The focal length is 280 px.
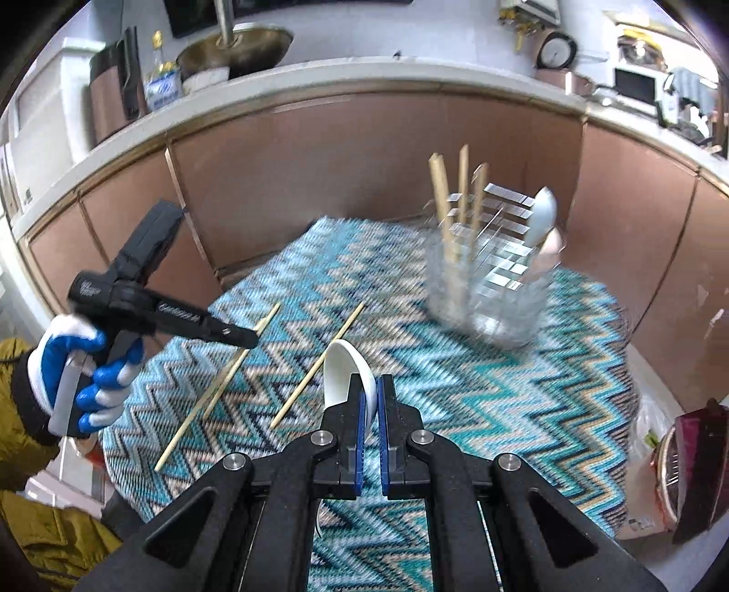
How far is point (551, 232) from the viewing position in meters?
0.209

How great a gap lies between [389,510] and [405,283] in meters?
0.291

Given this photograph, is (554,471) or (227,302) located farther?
(227,302)

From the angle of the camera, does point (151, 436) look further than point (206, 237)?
No

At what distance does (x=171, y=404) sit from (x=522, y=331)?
1.380 ft

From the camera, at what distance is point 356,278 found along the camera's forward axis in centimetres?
41.4

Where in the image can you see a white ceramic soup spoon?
(346,369)

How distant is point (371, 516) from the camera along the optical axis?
0.594 feet

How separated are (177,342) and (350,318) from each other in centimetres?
26.9

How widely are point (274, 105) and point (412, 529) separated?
2.054 ft

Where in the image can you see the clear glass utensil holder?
(482, 283)

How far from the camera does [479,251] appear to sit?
0.254m

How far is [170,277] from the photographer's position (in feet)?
1.715

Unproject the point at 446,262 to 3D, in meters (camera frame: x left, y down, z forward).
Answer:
(-0.076, -0.049, 0.274)

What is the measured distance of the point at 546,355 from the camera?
0.908 ft

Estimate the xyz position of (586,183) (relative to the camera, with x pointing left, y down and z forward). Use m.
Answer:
(-0.752, -0.444, 0.690)

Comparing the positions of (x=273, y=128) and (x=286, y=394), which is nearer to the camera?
(x=286, y=394)

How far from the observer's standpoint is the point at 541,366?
0.877ft

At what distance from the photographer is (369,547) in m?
0.161
